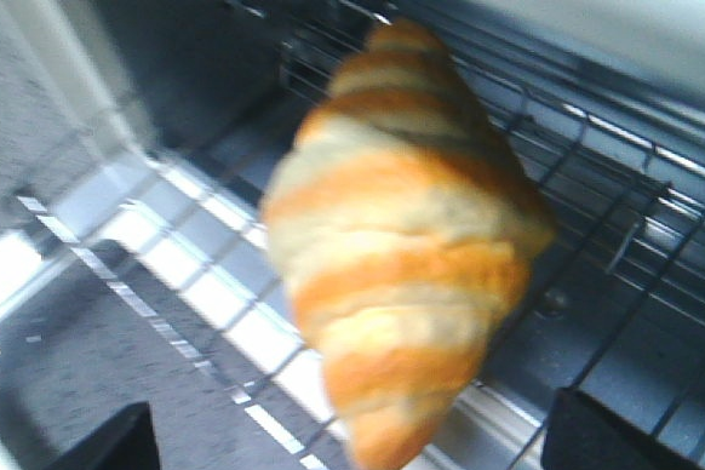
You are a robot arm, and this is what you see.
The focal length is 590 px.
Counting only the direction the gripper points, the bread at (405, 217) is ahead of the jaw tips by 0.06 meters.
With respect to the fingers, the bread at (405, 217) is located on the right.
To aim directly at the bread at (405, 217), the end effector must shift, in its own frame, up.
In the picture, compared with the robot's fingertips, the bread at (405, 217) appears higher.
